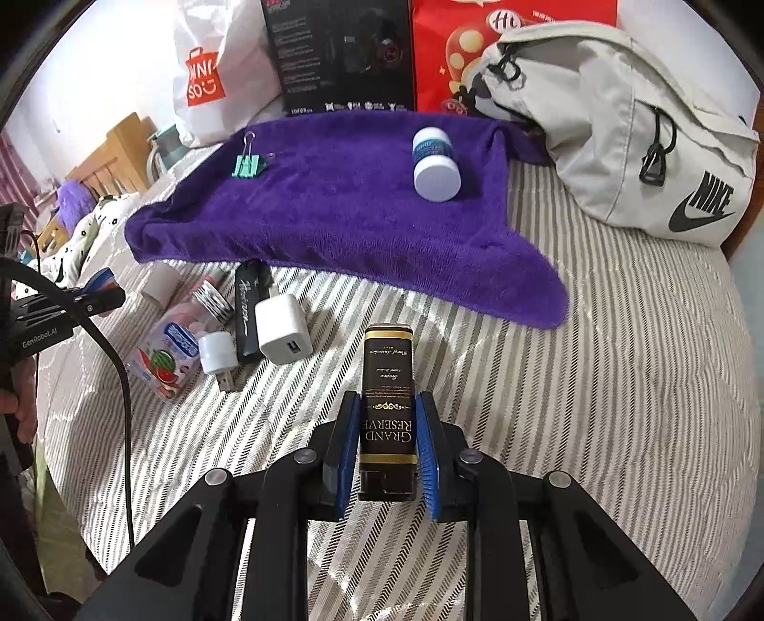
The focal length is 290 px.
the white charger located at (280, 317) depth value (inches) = 5.9
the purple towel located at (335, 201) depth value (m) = 0.229
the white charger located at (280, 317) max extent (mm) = 39
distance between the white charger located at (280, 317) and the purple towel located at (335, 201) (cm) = 12.8
